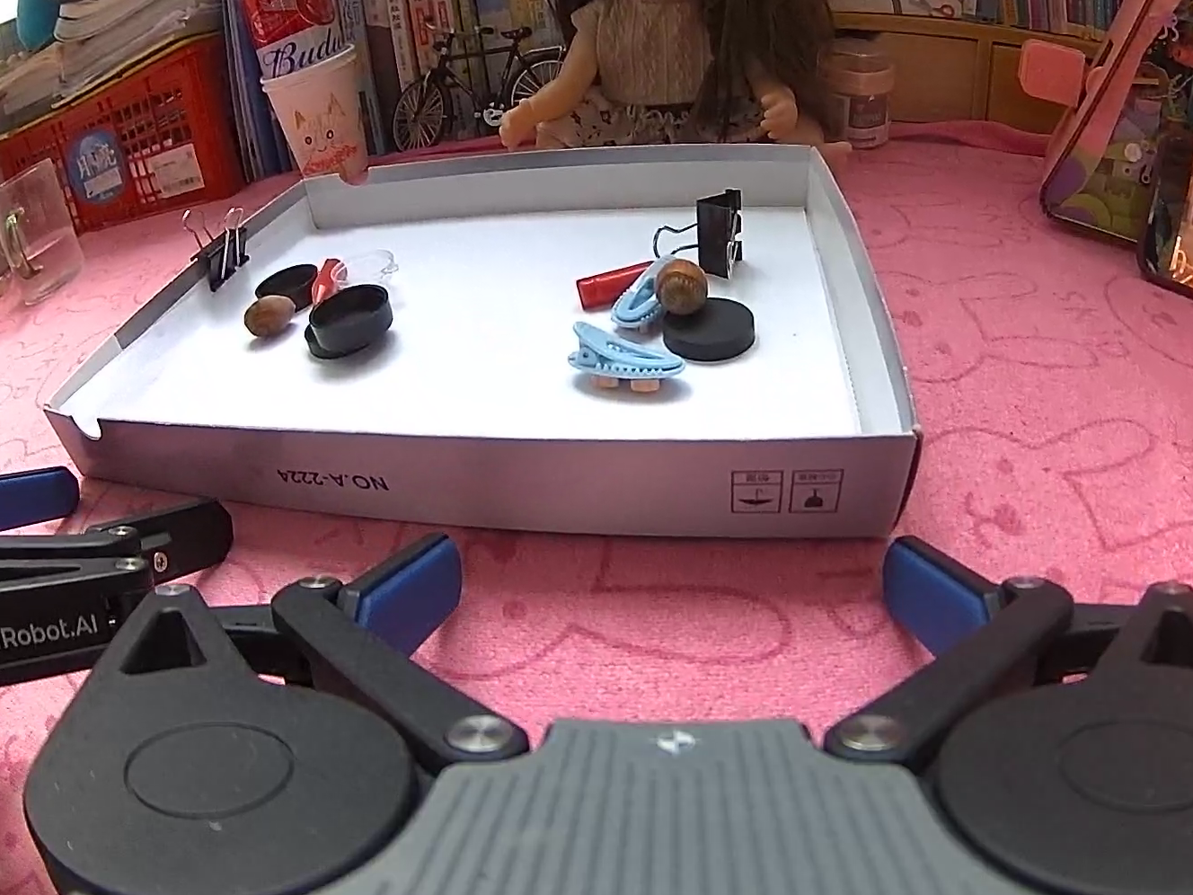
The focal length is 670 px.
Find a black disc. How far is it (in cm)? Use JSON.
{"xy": [719, 332], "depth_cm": 23.3}
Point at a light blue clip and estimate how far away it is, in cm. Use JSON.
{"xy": [608, 357], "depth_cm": 21.7}
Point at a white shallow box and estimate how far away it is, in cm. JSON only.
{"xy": [668, 454], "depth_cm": 15.0}
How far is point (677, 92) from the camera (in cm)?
39.1
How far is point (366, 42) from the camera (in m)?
0.46
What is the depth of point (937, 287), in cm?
27.3
